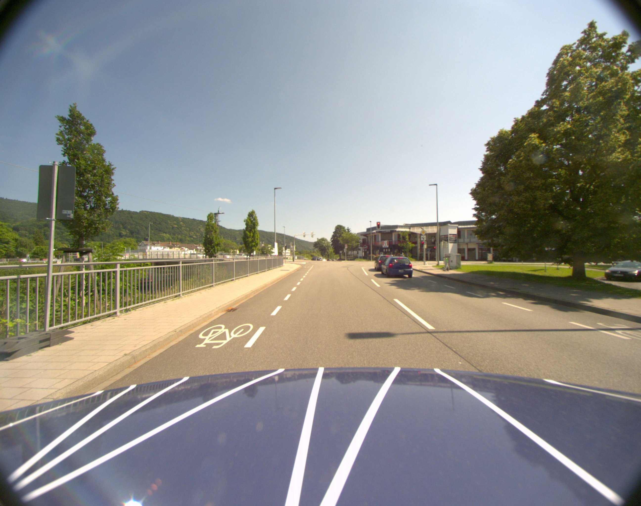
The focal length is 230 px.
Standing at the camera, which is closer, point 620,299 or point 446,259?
point 620,299

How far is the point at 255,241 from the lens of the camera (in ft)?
65.9

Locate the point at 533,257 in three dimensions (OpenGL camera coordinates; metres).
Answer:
(12.07, -0.08, -12.82)

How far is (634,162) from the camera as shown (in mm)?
7262

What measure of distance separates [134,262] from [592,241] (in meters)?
18.2

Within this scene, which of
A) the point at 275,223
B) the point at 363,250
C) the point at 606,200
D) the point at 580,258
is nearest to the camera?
the point at 606,200

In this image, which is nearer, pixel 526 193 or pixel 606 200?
pixel 606 200

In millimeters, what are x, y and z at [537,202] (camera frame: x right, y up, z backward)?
(9184, 2265, -9561)

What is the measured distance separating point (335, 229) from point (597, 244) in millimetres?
68429

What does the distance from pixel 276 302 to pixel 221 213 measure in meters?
29.4

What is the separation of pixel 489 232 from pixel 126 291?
748 inches

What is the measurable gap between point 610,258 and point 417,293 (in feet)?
27.6

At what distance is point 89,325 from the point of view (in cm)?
479

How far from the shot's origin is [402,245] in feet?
168

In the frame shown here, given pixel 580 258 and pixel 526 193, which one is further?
pixel 580 258

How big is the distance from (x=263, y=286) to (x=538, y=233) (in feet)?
54.6

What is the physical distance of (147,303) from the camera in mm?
7595

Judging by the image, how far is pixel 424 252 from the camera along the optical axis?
172ft

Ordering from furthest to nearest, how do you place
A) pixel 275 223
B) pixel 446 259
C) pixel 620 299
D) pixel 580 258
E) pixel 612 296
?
1. pixel 275 223
2. pixel 446 259
3. pixel 580 258
4. pixel 612 296
5. pixel 620 299

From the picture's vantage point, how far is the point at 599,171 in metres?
9.68

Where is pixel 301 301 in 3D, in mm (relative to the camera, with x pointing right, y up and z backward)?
(-742, -1652, -8075)

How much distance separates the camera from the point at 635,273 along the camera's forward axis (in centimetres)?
1567

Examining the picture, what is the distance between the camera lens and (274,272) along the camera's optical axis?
19.6m
